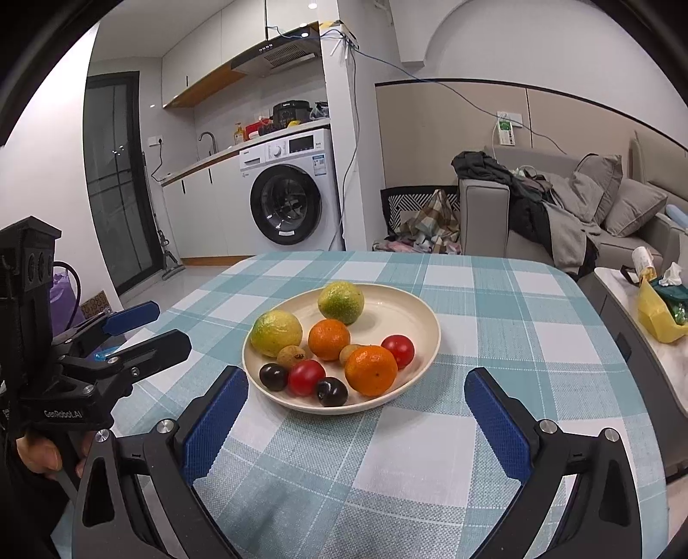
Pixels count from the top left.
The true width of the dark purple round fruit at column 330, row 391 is 24 mm.
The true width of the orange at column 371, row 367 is 40 mm.
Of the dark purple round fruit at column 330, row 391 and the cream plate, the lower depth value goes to the dark purple round fruit.
